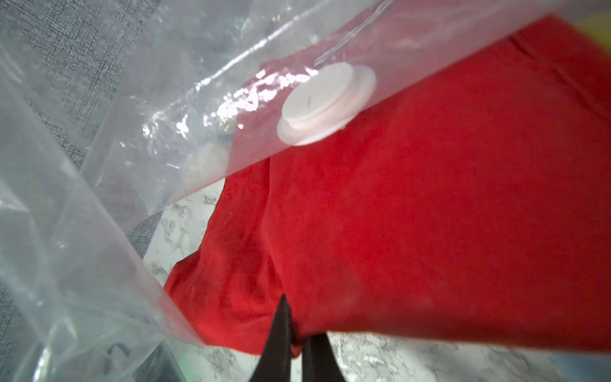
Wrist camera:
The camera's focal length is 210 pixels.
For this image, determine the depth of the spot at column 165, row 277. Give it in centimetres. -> 41.7 cm or so.
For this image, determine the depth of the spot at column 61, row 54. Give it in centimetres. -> 37.4 cm or so.
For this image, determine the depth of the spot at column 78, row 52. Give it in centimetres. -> 38.8 cm or so.
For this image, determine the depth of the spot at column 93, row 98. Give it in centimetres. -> 41.8 cm or so.
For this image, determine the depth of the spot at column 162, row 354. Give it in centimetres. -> 36.2 cm or so.
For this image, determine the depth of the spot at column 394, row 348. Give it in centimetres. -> 19.5 cm or so.
